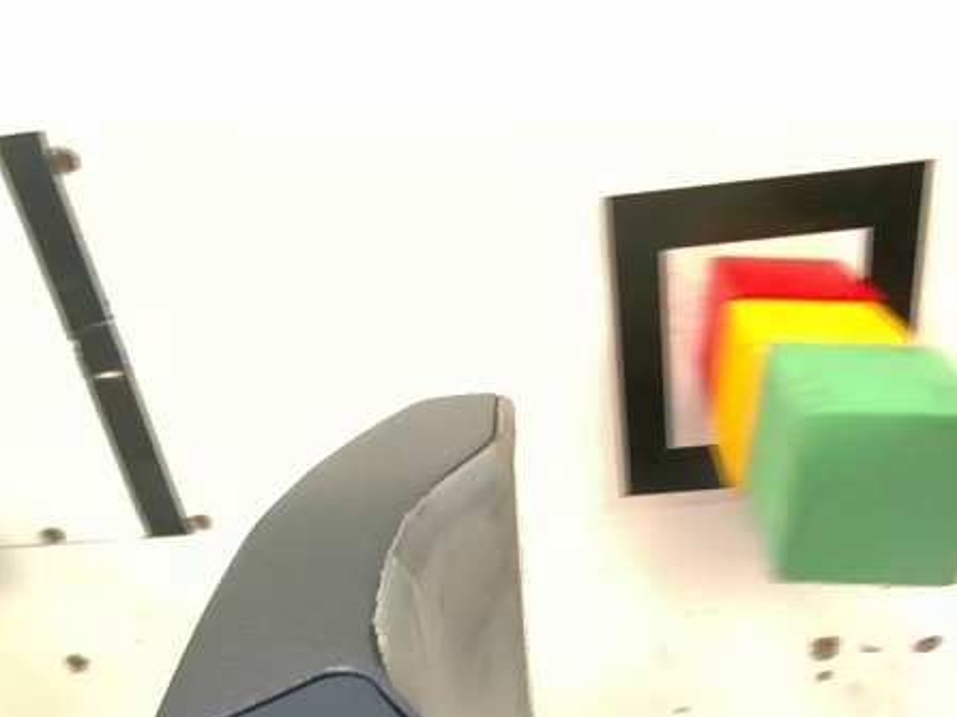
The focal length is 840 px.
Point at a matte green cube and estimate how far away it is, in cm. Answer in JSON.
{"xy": [878, 449], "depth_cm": 16.5}
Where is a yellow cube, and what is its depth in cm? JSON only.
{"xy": [758, 320], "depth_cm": 21.5}
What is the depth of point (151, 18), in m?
0.243
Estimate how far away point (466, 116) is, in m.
0.251
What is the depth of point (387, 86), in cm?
24.8
